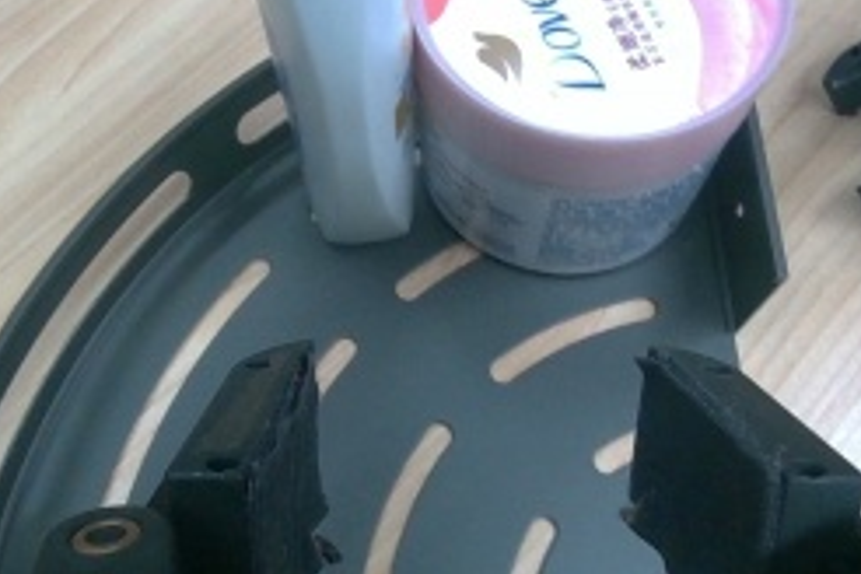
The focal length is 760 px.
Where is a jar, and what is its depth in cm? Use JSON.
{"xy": [596, 82], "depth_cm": 18.1}
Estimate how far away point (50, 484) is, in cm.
22.5
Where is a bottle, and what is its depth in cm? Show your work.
Position in the image: (344, 103)
Endpoints: (286, 104), (412, 99)
Apparent size = sqrt((412 - 286)^2 + (104 - 99)^2) = 126 px
Actual size: about 3.0 cm
Distance from the camera = focal length * actual size / apparent size = 760 * 3.0 / 126 = 18.1 cm
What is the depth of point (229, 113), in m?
0.230
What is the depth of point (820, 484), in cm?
7.3
